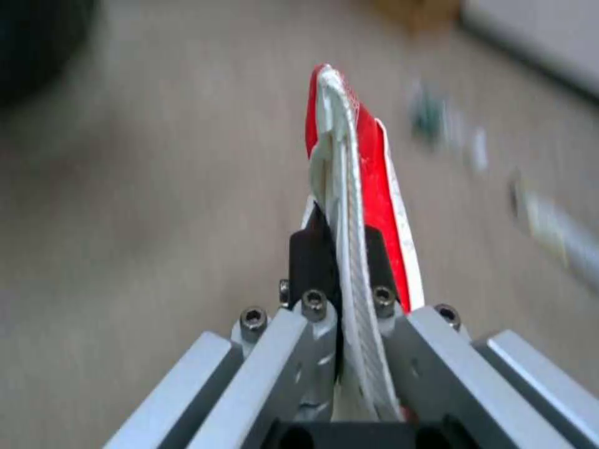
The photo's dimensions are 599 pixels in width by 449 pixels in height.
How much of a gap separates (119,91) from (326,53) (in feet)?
1.62

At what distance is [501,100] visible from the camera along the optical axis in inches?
33.91

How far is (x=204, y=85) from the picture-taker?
1.943 ft

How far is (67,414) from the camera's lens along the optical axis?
0.26 metres

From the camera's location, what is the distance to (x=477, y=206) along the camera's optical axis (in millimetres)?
554

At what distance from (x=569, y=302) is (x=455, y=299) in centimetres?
20.2

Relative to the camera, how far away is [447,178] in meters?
0.58

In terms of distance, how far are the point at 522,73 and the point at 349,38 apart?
629 mm

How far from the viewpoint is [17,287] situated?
0.31 m

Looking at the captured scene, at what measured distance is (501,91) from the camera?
896 millimetres

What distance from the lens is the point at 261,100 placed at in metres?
0.60

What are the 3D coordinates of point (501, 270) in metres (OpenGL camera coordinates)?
(0.315, -0.053, -0.471)

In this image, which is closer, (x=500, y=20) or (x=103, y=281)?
(x=103, y=281)

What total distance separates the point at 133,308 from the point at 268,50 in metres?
0.57

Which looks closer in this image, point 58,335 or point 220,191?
point 58,335

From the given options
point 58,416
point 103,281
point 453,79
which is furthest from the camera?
point 453,79

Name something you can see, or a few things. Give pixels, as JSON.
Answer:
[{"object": "red-and-white wrapper", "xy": [349, 181]}]

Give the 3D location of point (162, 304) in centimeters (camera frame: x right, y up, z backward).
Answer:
(-15.2, -6.5, -33.5)
